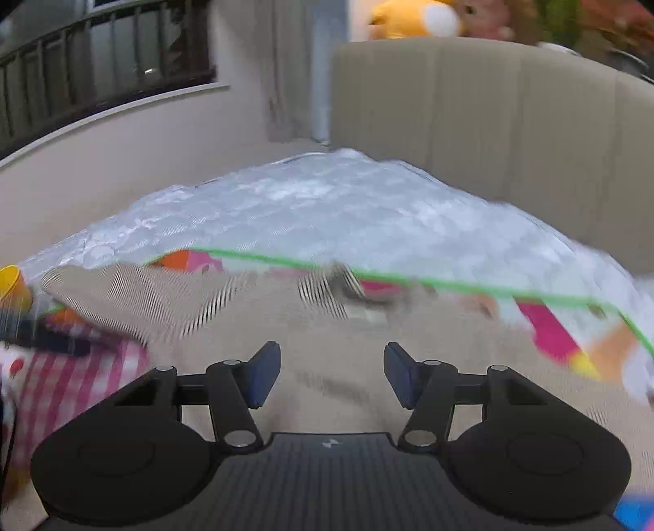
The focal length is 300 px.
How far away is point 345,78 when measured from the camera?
0.71 metres

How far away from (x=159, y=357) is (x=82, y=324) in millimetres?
128

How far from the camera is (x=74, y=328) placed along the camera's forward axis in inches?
9.51

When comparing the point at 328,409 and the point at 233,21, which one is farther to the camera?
the point at 233,21

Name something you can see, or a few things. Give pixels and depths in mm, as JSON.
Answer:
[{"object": "beige cloth", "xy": [286, 327], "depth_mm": 240}]

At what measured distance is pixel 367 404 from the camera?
178mm

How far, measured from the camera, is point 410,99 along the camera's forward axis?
590mm

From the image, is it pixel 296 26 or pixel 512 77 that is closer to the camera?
pixel 512 77

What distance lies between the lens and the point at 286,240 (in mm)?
405

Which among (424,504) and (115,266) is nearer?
(424,504)

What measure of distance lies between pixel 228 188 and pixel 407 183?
356 mm

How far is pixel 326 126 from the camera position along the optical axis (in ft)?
4.55

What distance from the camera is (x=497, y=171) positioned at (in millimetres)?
494

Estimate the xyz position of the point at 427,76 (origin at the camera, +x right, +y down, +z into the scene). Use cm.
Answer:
(20.9, -40.2, 53.5)

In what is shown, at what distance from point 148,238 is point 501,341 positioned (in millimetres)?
498

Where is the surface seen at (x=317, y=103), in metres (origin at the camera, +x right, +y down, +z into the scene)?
(-0.047, -0.795, 1.361)

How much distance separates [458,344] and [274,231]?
0.971ft

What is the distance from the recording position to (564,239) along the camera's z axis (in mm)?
406
